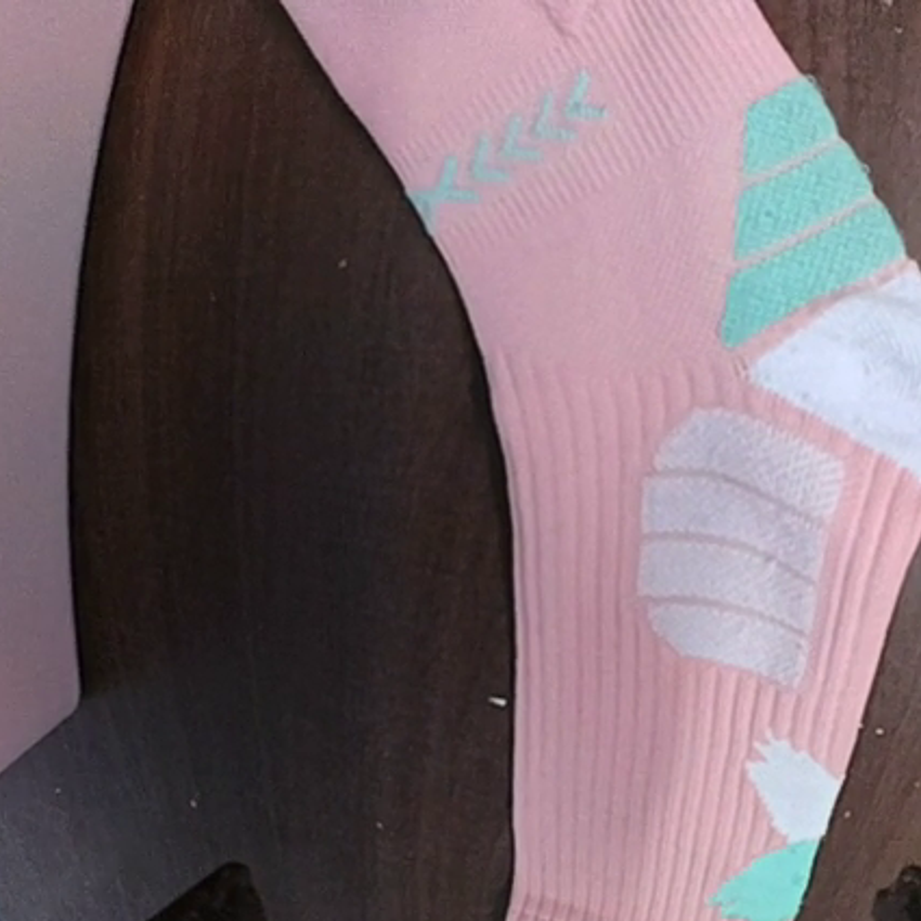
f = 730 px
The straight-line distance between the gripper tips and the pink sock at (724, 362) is 10.3 centimeters.
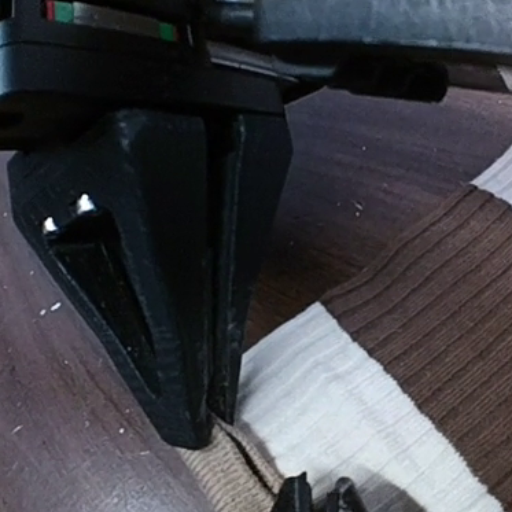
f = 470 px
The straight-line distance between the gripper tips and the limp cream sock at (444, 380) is 4.2 centimeters.
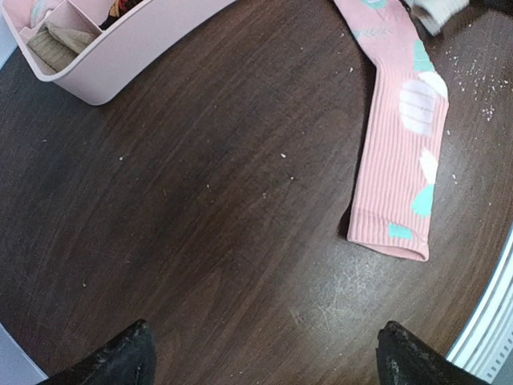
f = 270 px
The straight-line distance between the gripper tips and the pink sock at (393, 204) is 18.9 centimeters.
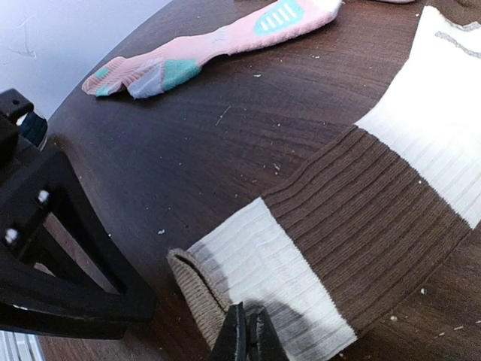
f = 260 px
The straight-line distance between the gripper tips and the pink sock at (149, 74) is 24.4 centimeters.
